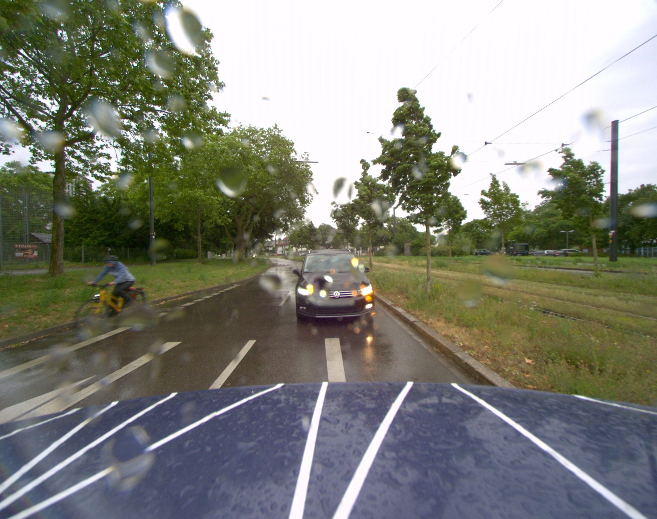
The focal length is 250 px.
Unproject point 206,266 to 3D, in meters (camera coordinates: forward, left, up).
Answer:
(20.91, 10.27, -0.58)

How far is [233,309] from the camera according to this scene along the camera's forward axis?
7.76 meters

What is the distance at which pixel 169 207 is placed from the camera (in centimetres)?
1916

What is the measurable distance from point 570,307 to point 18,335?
13278 mm

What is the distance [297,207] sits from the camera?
33648 millimetres

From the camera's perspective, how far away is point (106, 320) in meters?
5.71

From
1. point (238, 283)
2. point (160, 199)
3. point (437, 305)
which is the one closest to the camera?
point (437, 305)

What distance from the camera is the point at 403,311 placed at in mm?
6281

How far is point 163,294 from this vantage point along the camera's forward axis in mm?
9661

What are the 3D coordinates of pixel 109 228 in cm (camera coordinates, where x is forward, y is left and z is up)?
(2148, 1898, 267)

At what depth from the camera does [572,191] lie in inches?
461

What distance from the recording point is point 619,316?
6.10m

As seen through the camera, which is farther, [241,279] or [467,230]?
[467,230]

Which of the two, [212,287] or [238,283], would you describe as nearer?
[212,287]

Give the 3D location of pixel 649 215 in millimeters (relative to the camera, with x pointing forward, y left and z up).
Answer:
(28059, -35189, 4880)

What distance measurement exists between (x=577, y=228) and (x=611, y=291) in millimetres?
4219

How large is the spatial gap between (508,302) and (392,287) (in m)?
3.51

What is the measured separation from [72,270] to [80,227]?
14.6 metres

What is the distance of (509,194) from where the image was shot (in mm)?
16340

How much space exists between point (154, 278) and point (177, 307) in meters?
5.91

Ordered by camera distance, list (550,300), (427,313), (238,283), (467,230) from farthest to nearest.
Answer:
(467,230), (238,283), (550,300), (427,313)

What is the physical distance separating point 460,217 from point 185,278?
21474 millimetres

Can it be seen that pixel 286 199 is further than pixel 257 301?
Yes
